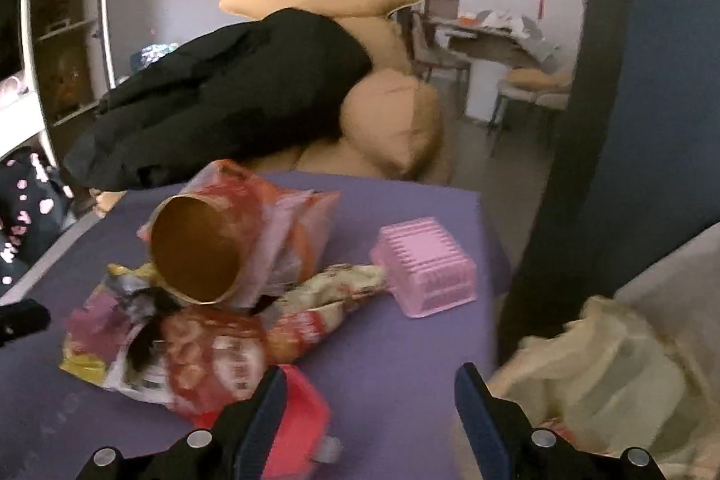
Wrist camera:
The pink ribbed basket has a width of 63 mm.
Relative to the camera, the lined bin sits at a depth of 224 mm.
The pink ribbed basket and the cup differ in depth, and the closer of them is the cup.
The actual distance between the pink ribbed basket at pixel column 426, row 268 and the cup at pixel column 197, row 251 is close to 157 mm.
